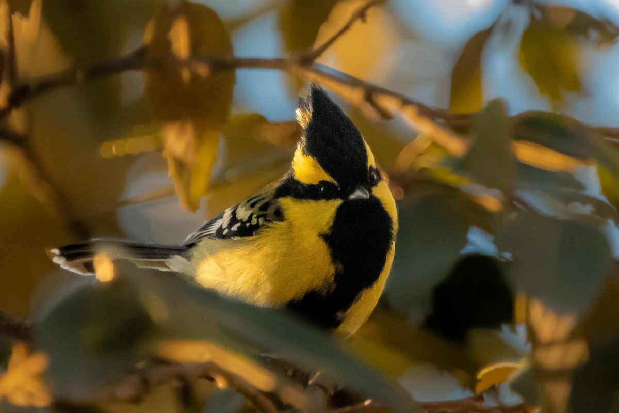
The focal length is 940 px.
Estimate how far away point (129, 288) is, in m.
0.239
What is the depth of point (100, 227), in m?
0.377
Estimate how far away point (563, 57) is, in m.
0.339
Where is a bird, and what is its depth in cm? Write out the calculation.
Position in the image: (289, 232)
Edge pixels: (64, 267), (393, 200)
Size in the image = √((393 - 64)² + (267 - 200)²) = 336 px
Real size ≈ 12.1 cm
Distance from the camera = focal length × real size / size in the image = 940 × 12.1 / 336 = 33.9 cm
